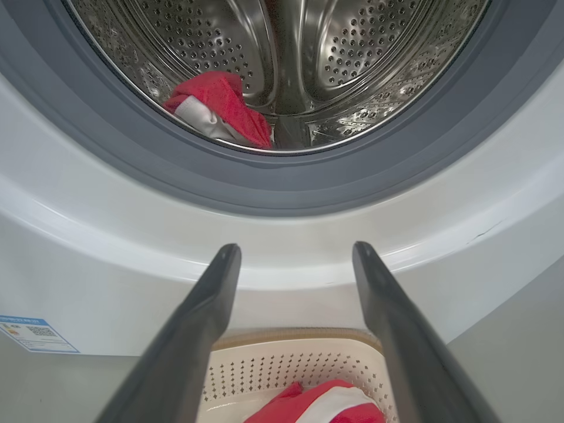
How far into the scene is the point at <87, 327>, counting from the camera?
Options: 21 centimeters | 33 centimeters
33 centimeters
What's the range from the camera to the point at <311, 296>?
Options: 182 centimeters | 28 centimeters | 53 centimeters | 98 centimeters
28 centimeters
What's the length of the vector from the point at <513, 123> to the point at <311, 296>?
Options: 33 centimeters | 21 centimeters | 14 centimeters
21 centimeters
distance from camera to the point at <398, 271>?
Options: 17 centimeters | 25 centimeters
25 centimeters
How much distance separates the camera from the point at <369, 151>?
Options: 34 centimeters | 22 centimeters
22 centimeters
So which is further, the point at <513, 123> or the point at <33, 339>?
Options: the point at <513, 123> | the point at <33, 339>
the point at <33, 339>
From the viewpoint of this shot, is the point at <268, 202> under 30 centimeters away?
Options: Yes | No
Yes
